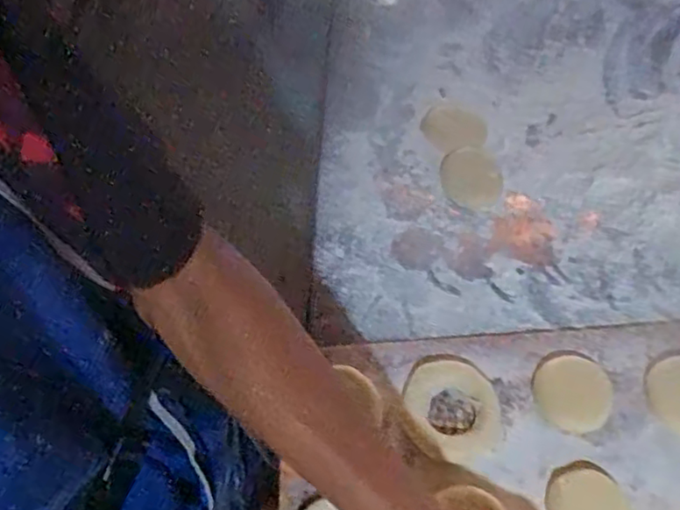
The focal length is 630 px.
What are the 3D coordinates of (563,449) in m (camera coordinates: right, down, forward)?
(0.173, 0.150, 0.483)

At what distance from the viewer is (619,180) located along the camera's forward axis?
59.6cm

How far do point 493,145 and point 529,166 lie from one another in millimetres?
47

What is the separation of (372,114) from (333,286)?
0.203m

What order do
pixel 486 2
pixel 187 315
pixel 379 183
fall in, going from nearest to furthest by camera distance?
pixel 187 315
pixel 379 183
pixel 486 2

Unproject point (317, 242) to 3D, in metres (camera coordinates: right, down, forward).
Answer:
(-0.021, -0.012, 0.591)

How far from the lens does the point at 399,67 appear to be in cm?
69.4

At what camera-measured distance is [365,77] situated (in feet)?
2.263

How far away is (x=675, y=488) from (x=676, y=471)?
12mm

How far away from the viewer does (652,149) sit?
1.988 feet

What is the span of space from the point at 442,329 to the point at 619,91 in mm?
331

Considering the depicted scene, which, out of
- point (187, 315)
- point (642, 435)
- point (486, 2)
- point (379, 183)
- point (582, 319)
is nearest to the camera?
point (187, 315)

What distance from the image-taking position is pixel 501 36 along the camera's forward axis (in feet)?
2.361

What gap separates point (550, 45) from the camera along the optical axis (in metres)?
0.700

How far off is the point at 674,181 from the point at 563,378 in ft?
0.773

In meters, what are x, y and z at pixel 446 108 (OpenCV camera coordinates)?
(0.112, -0.154, 0.657)

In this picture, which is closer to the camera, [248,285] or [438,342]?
[248,285]

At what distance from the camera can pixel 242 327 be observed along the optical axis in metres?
0.386

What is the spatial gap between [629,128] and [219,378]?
47.1 centimetres

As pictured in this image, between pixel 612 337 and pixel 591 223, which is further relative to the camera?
pixel 591 223

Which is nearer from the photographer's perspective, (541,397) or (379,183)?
(541,397)

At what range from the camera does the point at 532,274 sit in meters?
0.560

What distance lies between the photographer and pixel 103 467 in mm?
371
